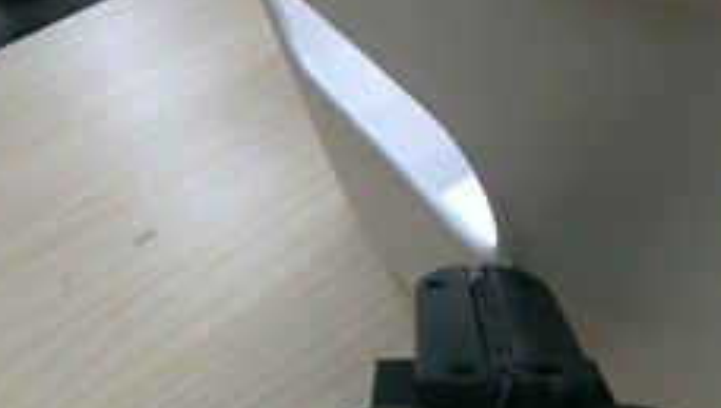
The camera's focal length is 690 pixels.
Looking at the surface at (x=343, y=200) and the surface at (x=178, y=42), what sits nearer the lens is the surface at (x=343, y=200).
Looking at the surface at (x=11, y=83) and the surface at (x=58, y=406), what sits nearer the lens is the surface at (x=58, y=406).
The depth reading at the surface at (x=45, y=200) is 30.1 cm.
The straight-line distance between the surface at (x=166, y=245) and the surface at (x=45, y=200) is 7.1 cm.
